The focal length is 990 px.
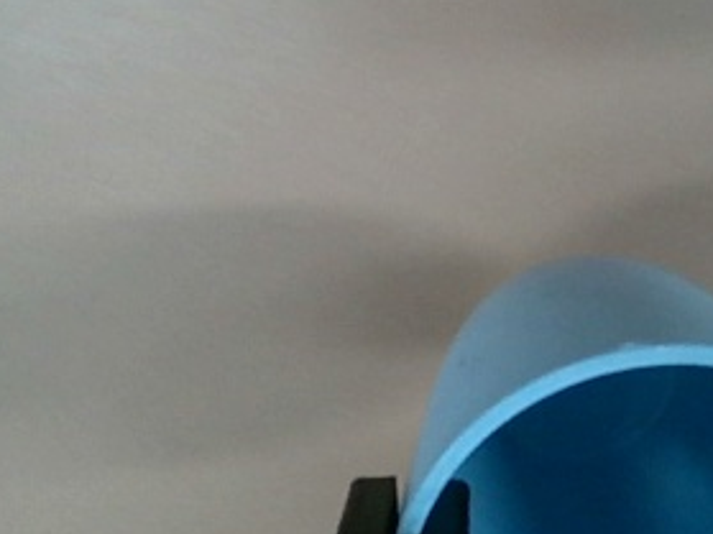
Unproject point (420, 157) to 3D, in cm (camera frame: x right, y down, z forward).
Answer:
(1.8, -3.1, 27.8)

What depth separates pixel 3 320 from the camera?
0.974ft

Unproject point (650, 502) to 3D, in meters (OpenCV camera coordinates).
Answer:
(0.067, 0.054, 0.224)

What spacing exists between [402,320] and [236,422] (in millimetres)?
58

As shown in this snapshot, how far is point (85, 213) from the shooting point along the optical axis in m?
0.29

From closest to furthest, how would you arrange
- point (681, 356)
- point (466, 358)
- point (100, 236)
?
point (681, 356)
point (466, 358)
point (100, 236)

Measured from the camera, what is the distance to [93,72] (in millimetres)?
277

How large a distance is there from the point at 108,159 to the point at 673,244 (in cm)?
16.3

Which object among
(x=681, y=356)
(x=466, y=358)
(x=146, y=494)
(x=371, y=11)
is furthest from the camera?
(x=146, y=494)

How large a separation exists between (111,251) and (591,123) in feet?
0.46

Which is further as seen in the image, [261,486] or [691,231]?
[261,486]

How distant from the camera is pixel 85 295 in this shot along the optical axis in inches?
11.57

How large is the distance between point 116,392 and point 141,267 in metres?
0.04

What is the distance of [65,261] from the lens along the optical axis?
291 mm

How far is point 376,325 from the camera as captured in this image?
0.959 feet

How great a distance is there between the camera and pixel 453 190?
281 mm

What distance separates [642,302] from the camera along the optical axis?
185 millimetres

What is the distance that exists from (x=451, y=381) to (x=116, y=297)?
14.6 centimetres

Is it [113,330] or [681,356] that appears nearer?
[681,356]

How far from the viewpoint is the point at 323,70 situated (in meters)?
0.27

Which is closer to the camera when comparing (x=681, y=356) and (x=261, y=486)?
(x=681, y=356)

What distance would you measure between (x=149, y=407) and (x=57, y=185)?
0.229 ft

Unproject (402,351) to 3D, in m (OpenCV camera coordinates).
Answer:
(0.014, 0.025, 0.294)
